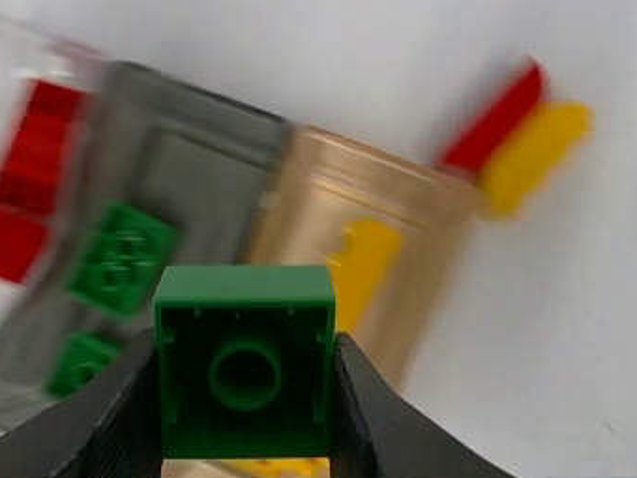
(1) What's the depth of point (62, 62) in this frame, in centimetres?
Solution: 37.2
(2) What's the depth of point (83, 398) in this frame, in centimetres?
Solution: 10.2
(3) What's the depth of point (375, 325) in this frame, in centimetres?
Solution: 35.3
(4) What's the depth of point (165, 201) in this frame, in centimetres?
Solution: 36.1
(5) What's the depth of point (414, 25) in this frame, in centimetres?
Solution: 37.4
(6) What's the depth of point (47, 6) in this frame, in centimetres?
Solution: 37.5
